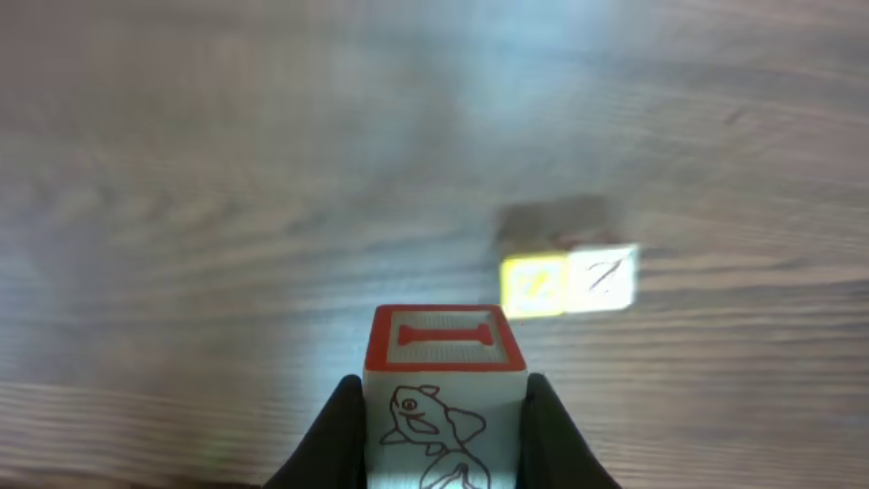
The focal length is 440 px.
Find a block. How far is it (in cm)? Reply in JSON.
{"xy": [444, 379], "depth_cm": 8.1}
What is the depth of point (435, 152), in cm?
21.8
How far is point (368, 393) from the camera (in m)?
0.081
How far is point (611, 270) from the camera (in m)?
0.203
